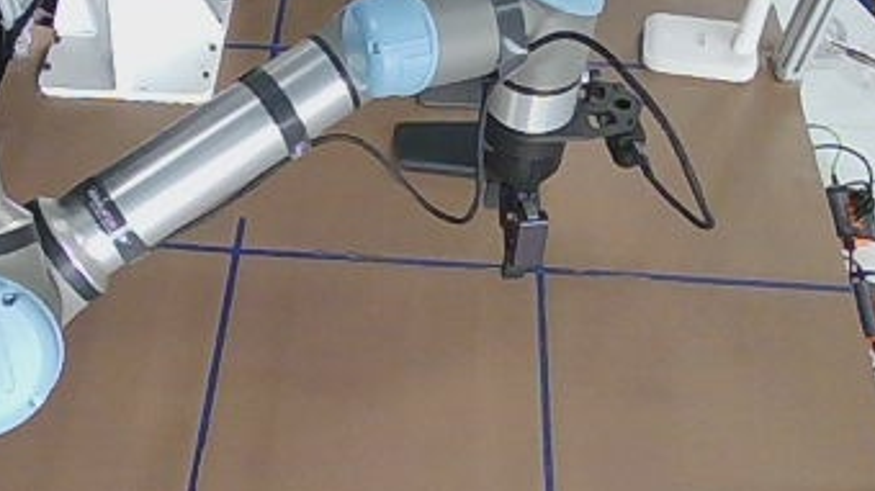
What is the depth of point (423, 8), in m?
0.67
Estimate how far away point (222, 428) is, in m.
1.11
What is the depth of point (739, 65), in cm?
143.1
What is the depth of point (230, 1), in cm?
153.5
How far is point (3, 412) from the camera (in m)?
0.61
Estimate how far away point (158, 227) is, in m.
0.78
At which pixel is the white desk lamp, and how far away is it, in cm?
(706, 47), 144.8 cm
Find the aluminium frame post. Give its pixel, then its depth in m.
(791, 60), 1.408 m
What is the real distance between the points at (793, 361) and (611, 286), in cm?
23.4
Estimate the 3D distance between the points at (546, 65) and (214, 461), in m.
0.60
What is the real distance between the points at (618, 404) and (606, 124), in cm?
43.3
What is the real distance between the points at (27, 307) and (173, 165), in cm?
21.3
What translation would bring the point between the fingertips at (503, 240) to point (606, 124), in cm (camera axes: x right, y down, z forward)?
6.8, -9.2, -13.0
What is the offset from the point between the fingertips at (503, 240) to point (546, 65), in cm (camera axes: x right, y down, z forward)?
0.2, -12.3, -21.3
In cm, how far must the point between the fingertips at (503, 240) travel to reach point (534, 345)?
27.0
